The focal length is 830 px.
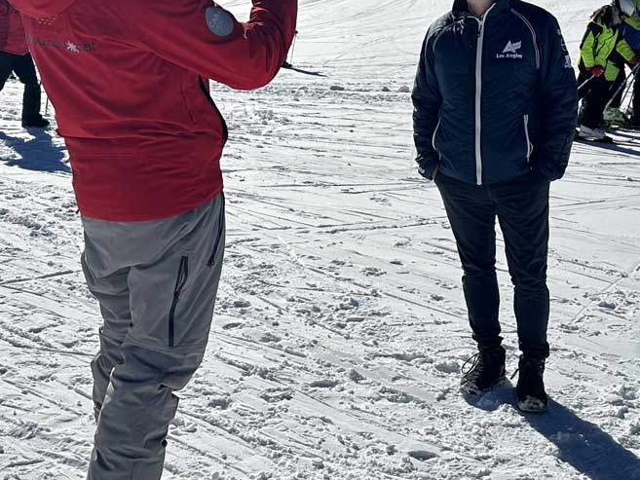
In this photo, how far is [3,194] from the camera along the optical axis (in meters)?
7.11

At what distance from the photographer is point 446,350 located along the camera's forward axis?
14.3 ft

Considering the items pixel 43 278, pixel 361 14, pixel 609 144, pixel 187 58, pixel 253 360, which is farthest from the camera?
pixel 361 14

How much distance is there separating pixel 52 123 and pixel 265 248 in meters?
5.11

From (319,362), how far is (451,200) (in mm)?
1078

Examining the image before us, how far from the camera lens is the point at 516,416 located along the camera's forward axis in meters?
3.73

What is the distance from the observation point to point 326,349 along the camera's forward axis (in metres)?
4.36

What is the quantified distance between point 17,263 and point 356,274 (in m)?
2.20

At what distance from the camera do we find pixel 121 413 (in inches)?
97.2

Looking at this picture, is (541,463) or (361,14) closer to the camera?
(541,463)

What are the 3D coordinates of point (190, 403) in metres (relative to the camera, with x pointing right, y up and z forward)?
(-0.57, -0.72, 3.79)

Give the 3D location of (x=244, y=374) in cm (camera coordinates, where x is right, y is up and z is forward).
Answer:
(-36, -64, 407)

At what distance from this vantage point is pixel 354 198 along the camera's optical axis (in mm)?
7296

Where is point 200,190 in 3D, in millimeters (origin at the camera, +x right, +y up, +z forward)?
(-354, 148, 2466)

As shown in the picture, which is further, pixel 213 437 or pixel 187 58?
pixel 213 437

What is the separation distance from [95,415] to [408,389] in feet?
4.67

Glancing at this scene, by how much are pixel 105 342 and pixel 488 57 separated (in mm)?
1940

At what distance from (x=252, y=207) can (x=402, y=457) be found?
12.5ft

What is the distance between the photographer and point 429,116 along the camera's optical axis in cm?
380

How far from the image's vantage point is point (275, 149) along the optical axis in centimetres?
905

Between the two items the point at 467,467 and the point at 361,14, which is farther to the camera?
the point at 361,14

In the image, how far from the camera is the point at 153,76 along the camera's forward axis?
228 centimetres

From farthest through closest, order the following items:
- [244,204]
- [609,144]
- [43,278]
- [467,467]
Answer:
[609,144] → [244,204] → [43,278] → [467,467]
